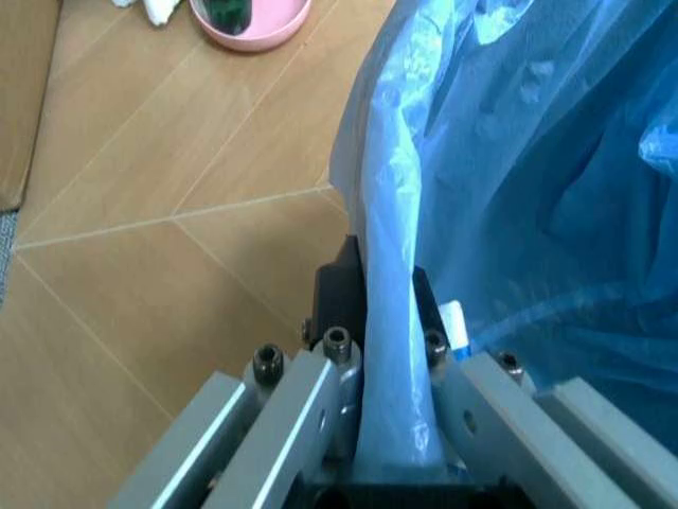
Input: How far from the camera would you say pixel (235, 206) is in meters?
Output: 0.467
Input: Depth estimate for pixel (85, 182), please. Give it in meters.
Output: 0.469
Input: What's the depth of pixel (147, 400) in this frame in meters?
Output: 0.383
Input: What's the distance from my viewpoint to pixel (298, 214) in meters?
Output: 0.468
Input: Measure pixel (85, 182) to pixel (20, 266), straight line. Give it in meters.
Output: 0.107
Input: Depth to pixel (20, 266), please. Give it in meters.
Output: 0.427
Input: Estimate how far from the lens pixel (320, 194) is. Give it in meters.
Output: 0.480
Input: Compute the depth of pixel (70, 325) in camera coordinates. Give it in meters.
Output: 0.406
